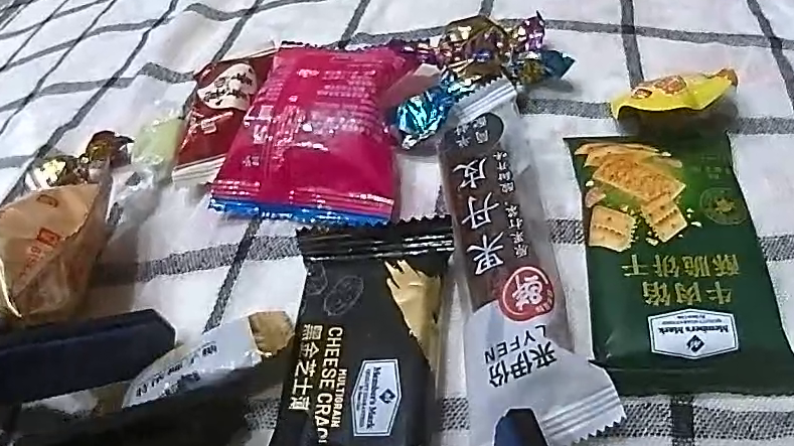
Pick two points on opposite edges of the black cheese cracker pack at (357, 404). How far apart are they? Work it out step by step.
True span ≈ 3.5 cm
Edges: (281, 400), (434, 409)
Apparent span = sqrt((434 - 281)^2 + (409 - 400)^2) = 153 px
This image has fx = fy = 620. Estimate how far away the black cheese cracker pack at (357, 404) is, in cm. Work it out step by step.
Distance = focal length * true span / apparent span = 620 * 3.5 / 153 = 14.2 cm
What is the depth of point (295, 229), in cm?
18.0
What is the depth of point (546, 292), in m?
0.135
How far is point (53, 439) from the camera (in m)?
0.103
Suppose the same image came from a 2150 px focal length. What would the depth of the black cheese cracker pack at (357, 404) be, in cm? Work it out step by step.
Distance = focal length * true span / apparent span = 2150 * 3.5 / 153 = 49.2 cm
